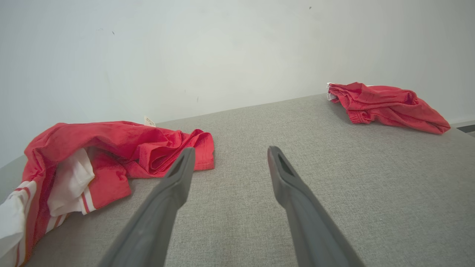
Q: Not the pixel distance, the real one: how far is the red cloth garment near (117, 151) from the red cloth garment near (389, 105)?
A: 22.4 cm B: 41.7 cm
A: B
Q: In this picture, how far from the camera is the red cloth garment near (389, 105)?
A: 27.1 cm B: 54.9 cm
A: A
